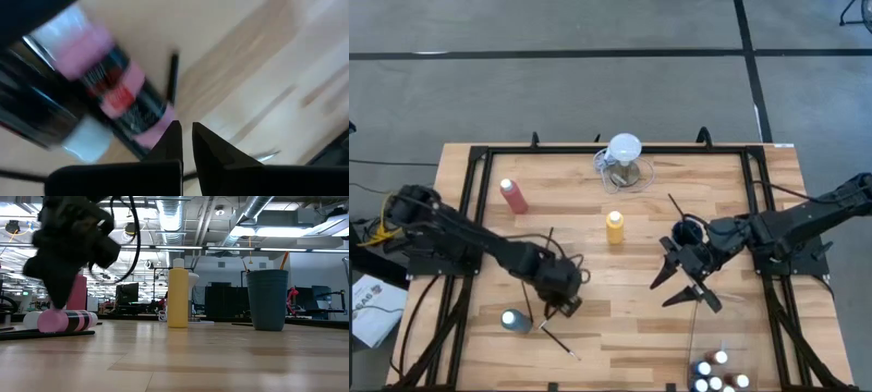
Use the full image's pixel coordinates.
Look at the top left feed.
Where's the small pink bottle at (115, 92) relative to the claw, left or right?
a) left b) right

a

